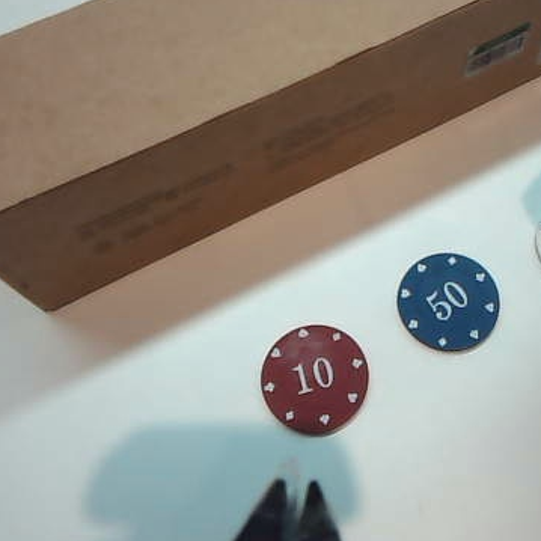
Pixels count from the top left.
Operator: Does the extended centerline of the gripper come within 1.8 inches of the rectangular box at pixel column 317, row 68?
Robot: yes
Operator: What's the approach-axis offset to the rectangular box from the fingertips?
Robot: 6.1 inches
